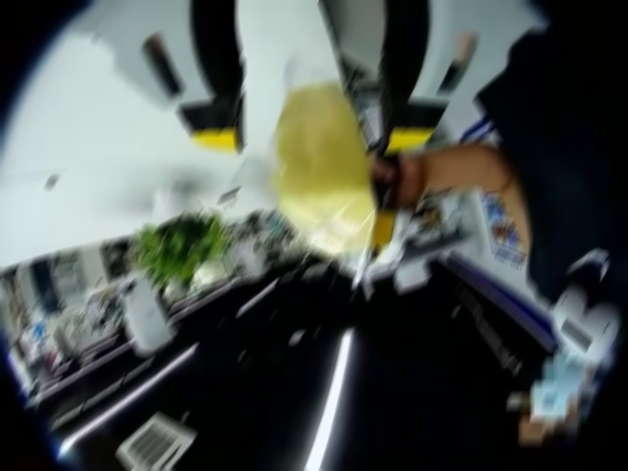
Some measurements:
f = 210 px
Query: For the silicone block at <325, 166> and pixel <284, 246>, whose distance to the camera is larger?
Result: pixel <284, 246>
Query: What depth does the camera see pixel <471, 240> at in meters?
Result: 1.90 meters
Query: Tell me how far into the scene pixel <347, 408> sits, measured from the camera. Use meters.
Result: 1.56 meters
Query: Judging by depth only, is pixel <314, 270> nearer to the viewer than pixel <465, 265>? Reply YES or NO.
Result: NO
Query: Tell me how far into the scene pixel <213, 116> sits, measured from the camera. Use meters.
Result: 0.07 meters
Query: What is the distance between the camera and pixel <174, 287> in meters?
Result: 4.89 meters
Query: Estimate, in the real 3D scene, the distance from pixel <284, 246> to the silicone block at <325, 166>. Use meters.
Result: 6.30 meters
